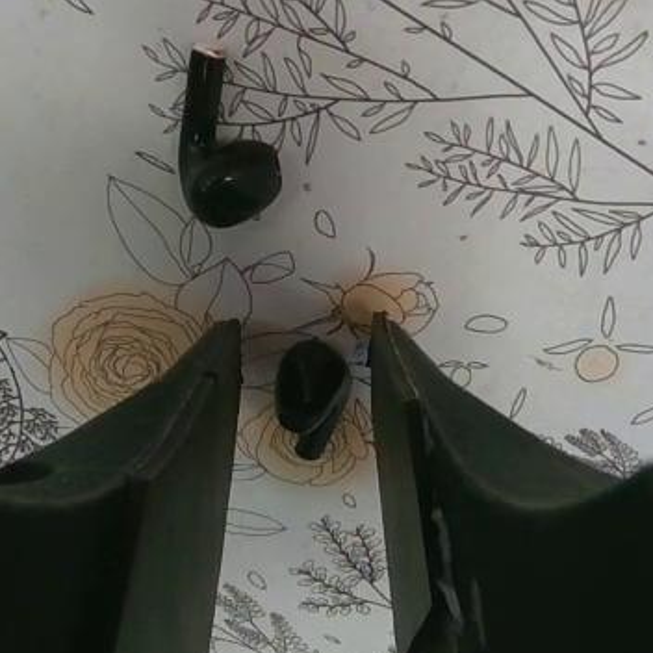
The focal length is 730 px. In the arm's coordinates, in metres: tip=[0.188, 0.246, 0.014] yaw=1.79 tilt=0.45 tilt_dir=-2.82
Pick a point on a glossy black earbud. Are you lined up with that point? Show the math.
Glossy black earbud: at (314, 383)
Where the gripper would land: (306, 329)
Gap right in the image ~ 0.002 m
Gap up in the image ~ -0.011 m
Image right, in the arm's axes = (cos(yaw), sin(yaw)) = (cos(1.79), sin(1.79)) = (-0.217, 0.976)
Image up, in the arm's axes = (-sin(yaw), cos(yaw)) = (-0.976, -0.217)
Move = gap right * image right + gap up * image up = 0.002 * (-0.217, 0.976) + (-0.011) * (-0.976, -0.217) = (0.010, 0.004) m
Goal = tip + move = (0.188, 0.246) + (0.010, 0.004) = (0.198, 0.250) m
Length of the move = sqrt(0.010**2 + 0.004**2) = 0.011 m
Lined up (within 0.02 m)? 0.011 < 0.02, so yes
